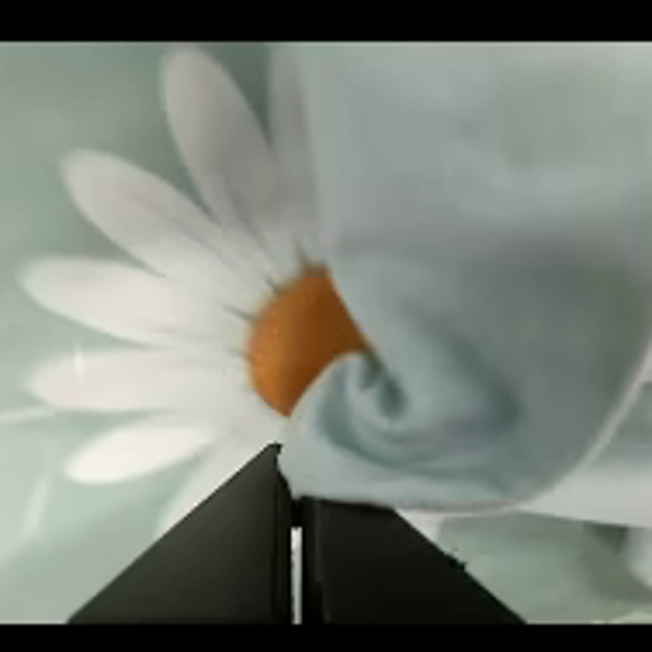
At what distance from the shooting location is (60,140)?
13.2 centimetres

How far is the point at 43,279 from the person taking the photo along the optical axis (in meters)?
0.145

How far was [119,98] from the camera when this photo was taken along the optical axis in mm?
131

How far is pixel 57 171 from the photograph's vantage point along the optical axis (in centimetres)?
13.5

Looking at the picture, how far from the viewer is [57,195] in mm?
137

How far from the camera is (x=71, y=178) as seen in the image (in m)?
0.136

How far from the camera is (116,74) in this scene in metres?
0.129

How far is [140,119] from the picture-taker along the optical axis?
0.437ft

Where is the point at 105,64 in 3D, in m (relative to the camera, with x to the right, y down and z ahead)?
(-0.034, -0.040, 0.128)

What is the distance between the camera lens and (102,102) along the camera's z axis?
0.429 feet
